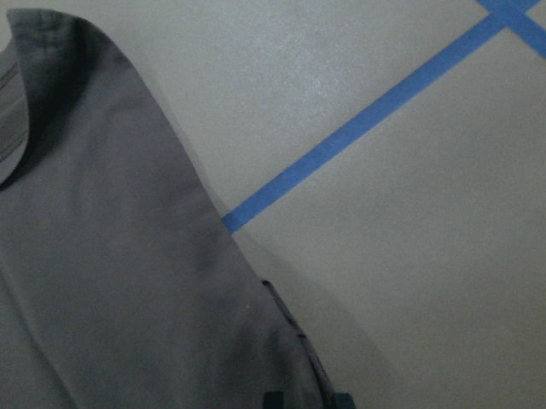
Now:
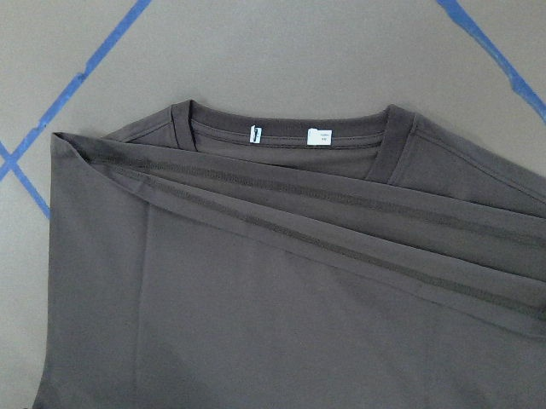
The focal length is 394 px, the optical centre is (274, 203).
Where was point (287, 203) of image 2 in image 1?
out of view
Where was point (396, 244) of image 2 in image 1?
out of view
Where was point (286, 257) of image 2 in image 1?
out of view
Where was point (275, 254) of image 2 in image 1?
out of view
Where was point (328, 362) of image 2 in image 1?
out of view
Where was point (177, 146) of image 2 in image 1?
out of view
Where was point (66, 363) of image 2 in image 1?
out of view
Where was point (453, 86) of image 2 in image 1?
out of view
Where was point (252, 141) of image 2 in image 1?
out of view
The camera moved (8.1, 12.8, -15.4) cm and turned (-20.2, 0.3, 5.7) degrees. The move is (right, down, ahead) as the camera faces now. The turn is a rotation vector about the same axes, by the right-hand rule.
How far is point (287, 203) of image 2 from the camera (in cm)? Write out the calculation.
Same point in image 1: out of view, so can't triangulate
Estimated depth ≈ 33.5 cm
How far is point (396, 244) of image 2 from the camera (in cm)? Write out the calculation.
Same point in image 1: out of view, so can't triangulate
Estimated depth ≈ 31.5 cm
